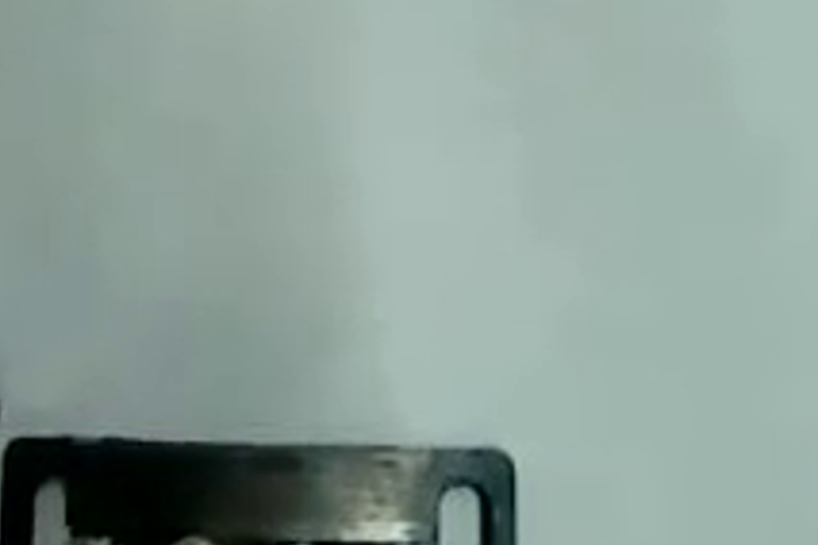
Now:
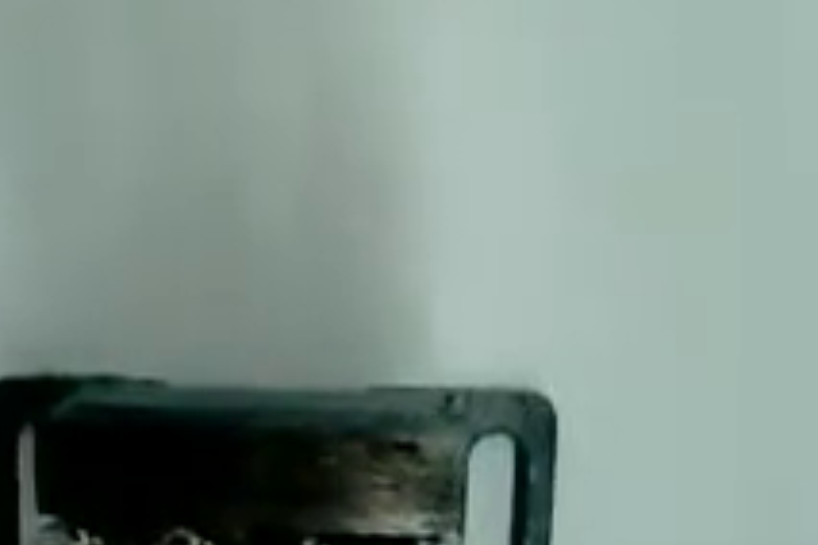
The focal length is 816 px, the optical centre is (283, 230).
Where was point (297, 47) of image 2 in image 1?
[288, 163]
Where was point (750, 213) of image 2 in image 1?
[675, 293]
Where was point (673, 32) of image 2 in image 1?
[602, 147]
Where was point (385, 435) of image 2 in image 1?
[368, 454]
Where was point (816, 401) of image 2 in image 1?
[748, 452]
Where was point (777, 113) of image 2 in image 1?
[695, 210]
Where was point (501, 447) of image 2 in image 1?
[466, 496]
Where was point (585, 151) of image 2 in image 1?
[530, 246]
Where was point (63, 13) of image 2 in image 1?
[91, 129]
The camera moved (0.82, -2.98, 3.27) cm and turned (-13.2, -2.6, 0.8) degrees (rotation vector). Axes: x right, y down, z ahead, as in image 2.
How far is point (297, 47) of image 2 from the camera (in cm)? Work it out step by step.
Match in image 1: (288, 163)
Lens distortion: small
Corrected for the turn = (288, 163) rotated by (13.2, 2.6, -0.8) degrees = (324, -34)
Shift in y = -34 - 47 = -81 px
Pixels from centre = -34 - 230 = -264 px
Depth = (focal length * move down - pixels from centre * move ahead) / shift = (816 * (-2.98) - (-264) * 3.27) / (-81) = (-2431.68 - (-863.28)) / (-81) = -1568.4 / (-81) = 19.4 cm
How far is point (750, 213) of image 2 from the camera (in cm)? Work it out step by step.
Match in image 1: (675, 293)
Lens distortion: too large to triangulate
Depth ≈ 18.6 cm
